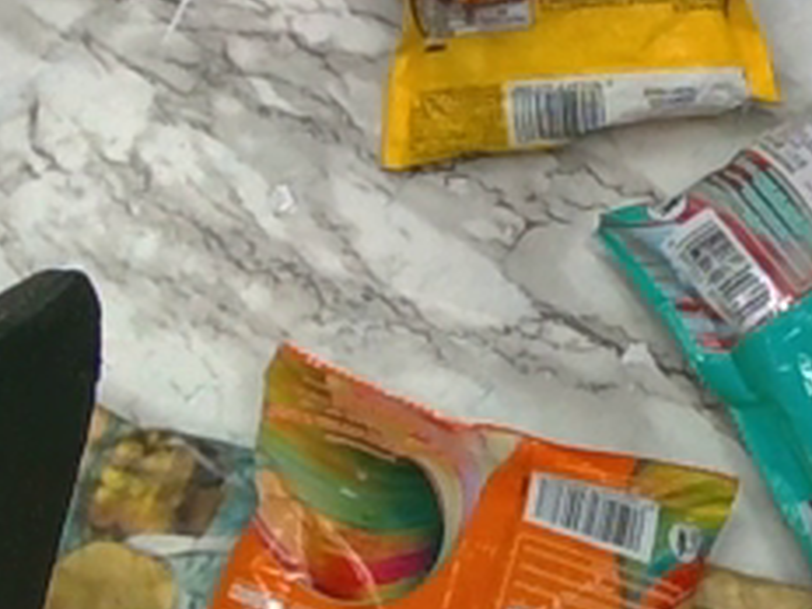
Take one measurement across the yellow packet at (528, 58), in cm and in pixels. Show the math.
True size ≈ 11.9 cm
Endpoints: (389, 80), (759, 24)
Apparent size = sqrt((759 - 389)^2 + (80 - 24)^2) = 374 px
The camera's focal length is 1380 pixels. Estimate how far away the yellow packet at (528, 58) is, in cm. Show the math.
Depth = focal length * true size / apparent size = 1380 * 11.9 / 374 = 43.9 cm
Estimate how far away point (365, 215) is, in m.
0.439
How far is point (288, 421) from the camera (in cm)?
37.3
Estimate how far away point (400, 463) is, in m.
0.368
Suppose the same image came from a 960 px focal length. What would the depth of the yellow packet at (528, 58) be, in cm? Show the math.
Depth = focal length * true size / apparent size = 960 * 11.9 / 374 = 30.5 cm
